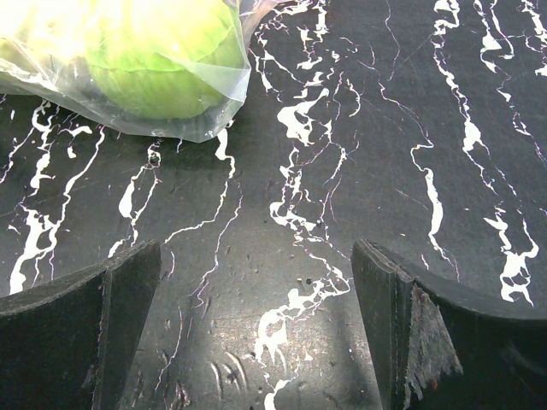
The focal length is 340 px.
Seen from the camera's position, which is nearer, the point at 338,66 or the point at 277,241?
the point at 277,241

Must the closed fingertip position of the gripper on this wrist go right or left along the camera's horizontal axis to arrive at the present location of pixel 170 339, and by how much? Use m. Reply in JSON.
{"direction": "left", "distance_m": 0.047}

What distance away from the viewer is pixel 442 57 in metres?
0.276

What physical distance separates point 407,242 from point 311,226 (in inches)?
2.27

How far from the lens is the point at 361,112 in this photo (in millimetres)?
250

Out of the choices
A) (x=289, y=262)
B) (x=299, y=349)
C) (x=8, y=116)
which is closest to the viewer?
(x=299, y=349)

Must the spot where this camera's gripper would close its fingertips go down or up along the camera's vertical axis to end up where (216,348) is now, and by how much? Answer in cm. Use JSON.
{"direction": "down", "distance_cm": 5.7}

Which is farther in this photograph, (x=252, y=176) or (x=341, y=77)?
(x=341, y=77)

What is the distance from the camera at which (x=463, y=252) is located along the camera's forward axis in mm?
197

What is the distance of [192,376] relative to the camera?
169mm

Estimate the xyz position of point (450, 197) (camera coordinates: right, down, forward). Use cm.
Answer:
(11.3, -0.7, 21.4)

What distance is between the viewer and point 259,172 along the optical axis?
0.745 feet

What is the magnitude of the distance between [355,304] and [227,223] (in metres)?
0.089

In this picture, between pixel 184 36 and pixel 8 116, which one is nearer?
pixel 184 36

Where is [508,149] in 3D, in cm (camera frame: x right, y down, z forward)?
(16.3, -4.0, 23.0)

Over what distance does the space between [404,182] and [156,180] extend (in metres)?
0.165

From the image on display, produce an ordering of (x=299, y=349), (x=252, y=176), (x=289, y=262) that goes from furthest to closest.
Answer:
(x=252, y=176) > (x=289, y=262) > (x=299, y=349)

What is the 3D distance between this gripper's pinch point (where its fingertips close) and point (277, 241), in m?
0.055

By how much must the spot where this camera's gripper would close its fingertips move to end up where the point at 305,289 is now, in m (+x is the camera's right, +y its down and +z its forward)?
(0.026, 0.029, 0.040)

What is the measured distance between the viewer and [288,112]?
25.2cm

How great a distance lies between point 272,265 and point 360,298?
6.8cm

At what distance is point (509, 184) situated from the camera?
21.8 centimetres

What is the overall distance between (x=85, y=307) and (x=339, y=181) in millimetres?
169

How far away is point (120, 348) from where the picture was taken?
0.107m

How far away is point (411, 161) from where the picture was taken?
228mm

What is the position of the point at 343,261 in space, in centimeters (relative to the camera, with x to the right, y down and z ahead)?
(4.0, 3.1, 19.6)

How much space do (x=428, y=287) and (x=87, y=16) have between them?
0.228 meters
